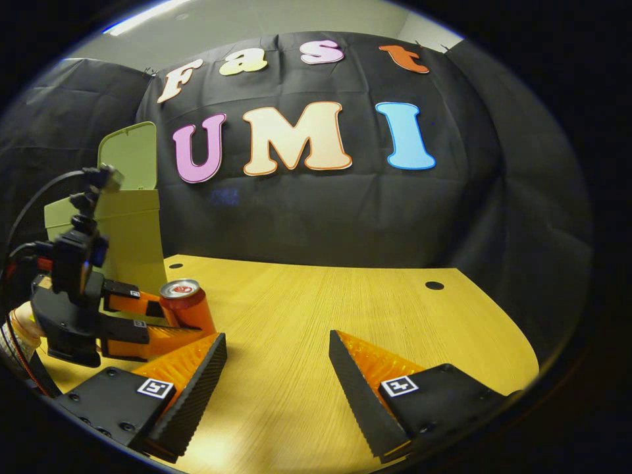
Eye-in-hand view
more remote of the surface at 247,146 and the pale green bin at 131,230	The surface at 247,146.
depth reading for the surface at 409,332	13.5 inches.
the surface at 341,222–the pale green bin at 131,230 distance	23.5 inches.
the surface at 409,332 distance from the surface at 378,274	12.2 inches.
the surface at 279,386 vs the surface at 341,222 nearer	The surface at 279,386.
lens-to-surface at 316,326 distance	15.1 inches.
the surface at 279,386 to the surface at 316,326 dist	6.9 inches.
